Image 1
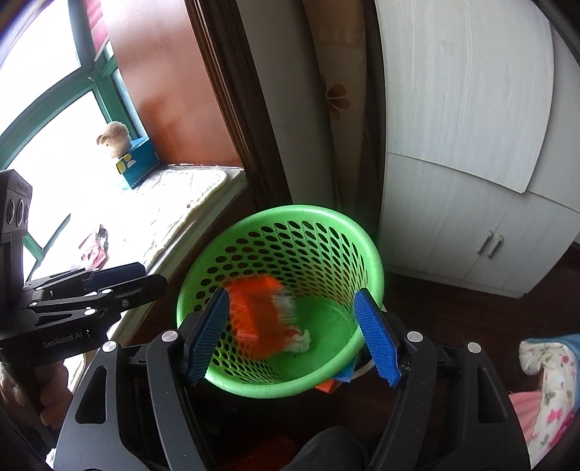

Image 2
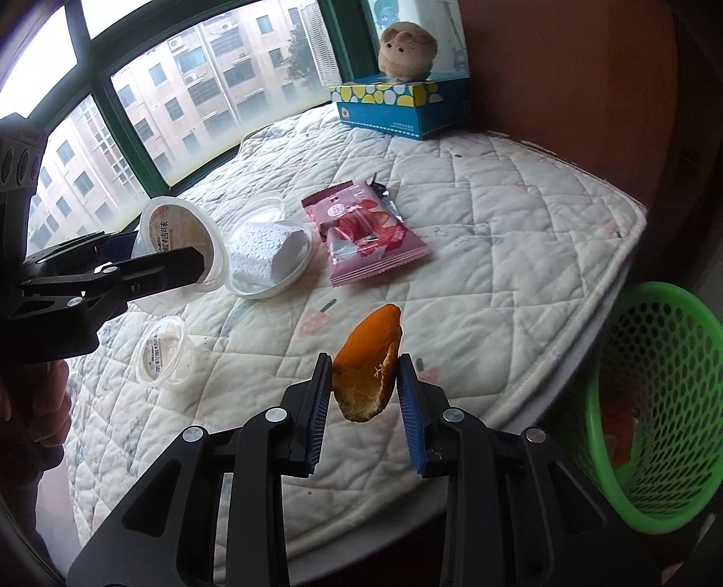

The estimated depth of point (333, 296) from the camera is 21.6 centimetres.
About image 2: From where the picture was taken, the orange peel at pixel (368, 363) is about 11.2 centimetres away.
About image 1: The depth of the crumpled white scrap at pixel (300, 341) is 39.6 centimetres.
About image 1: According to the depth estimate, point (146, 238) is 30.0 centimetres from the camera.
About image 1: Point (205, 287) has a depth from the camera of 31.9 centimetres.
